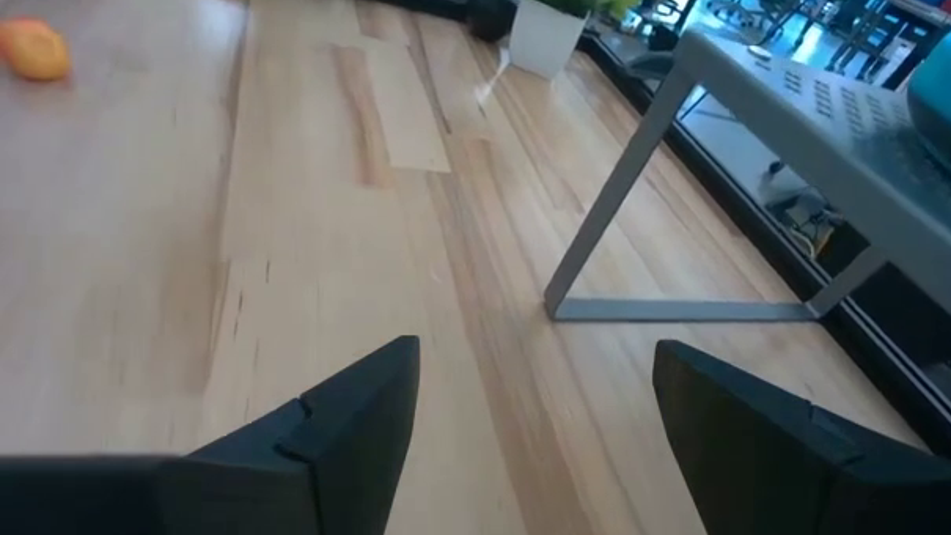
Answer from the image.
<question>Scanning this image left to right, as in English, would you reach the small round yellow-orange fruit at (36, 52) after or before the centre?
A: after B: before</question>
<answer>B: before</answer>
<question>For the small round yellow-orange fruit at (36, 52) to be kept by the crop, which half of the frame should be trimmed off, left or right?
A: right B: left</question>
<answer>A: right</answer>
